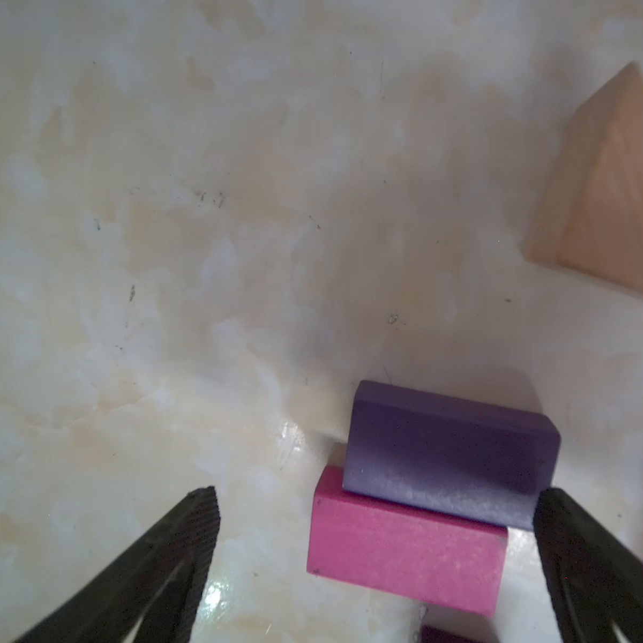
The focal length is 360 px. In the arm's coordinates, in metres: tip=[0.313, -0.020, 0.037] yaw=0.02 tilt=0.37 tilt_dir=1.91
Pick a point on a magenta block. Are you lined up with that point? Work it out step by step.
Magenta block: at (403, 552)
Going straight down, the gripper lands at: (375, 478)
Offset right in the image ≈ 0.009 m
Offset up in the image ≈ -0.023 m
Image right, in the arm's axes = (cos(yaw), sin(yaw)) = (cos(0.02), sin(0.02)) = (1.000, 0.020)
Image up, in the arm's axes = (-sin(yaw), cos(yaw)) = (-0.020, 1.000)
Move = offset right * image right + offset up * image up = 0.009 * (1.000, 0.020) + (-0.023) * (-0.020, 1.000) = (0.009, -0.023) m
Goal = tip + move = (0.313, -0.020) + (0.009, -0.023) = (0.322, -0.043) m
Length of the move = sqrt(0.009^2 + (-0.023)^2) = 0.025 m
Lined up (within 0.02 m)? 0.025 >= 0.02, so no
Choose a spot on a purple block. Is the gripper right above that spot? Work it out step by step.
Purple block: at (449, 462)
Going straight down, the gripper lands at: (375, 478)
Offset right in the image ≈ 0.021 m
Offset up in the image ≈ 0.007 m
Image right, in the arm's axes = (cos(yaw), sin(yaw)) = (cos(0.02), sin(0.02)) = (1.000, 0.020)
Image up, in the arm's axes = (-sin(yaw), cos(yaw)) = (-0.020, 1.000)
Move = offset right * image right + offset up * image up = 0.021 * (1.000, 0.020) + 0.007 * (-0.020, 1.000) = (0.021, 0.007) m
Goal = tip + move = (0.313, -0.020) + (0.021, 0.007) = (0.334, -0.013) m
Length of the move = sqrt(0.021^2 + 0.007^2) = 0.022 m
Lined up (within 0.02 m)? 0.022 >= 0.02, so no
